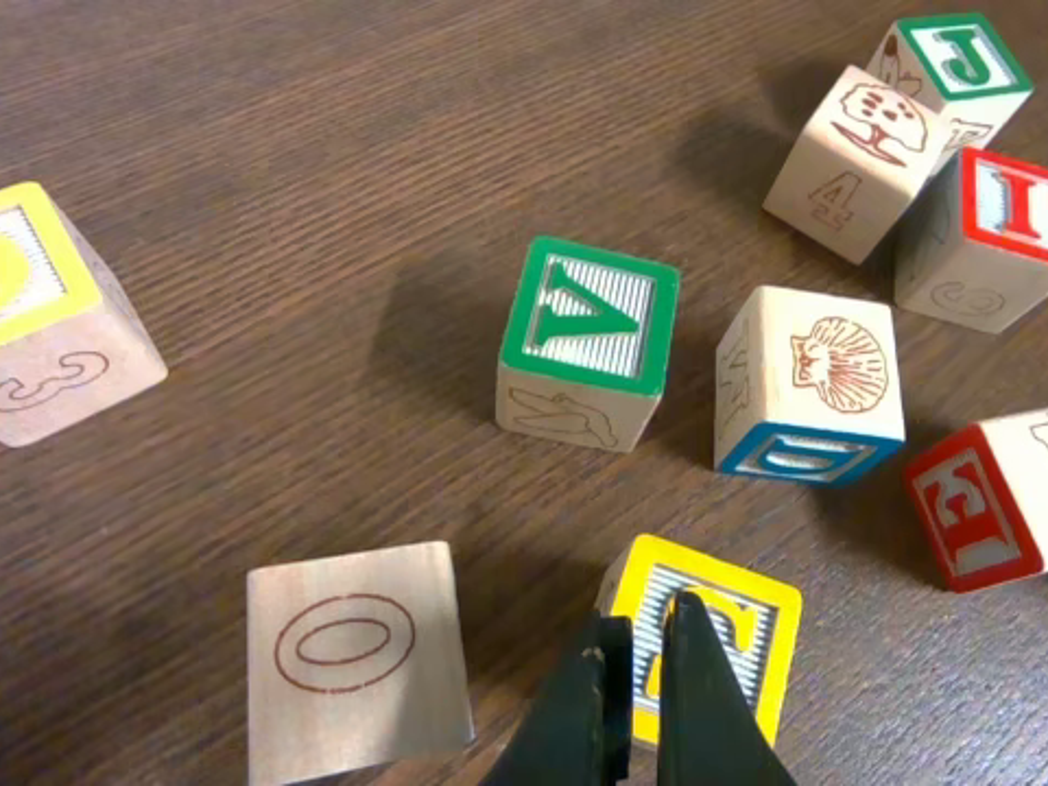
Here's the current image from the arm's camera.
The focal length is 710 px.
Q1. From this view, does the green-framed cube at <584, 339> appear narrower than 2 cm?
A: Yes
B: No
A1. B: No

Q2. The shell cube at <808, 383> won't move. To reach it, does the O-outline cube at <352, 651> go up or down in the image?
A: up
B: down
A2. A: up

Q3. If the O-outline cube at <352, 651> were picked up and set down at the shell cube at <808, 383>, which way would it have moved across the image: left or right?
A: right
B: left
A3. A: right

